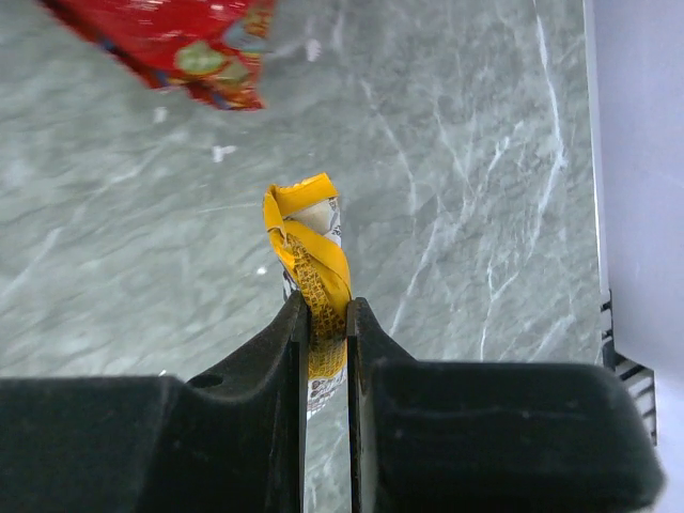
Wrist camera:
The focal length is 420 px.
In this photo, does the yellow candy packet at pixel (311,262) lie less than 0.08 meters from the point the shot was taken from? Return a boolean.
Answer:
false
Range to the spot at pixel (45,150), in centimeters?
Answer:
18.9 centimeters.
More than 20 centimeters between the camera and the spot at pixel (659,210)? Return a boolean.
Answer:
true
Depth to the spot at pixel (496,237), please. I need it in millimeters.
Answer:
About 296 millimeters.
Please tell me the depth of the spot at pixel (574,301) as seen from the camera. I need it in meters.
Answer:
0.341 meters, roughly.
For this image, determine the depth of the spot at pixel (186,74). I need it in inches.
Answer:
I'd say 6.7 inches.
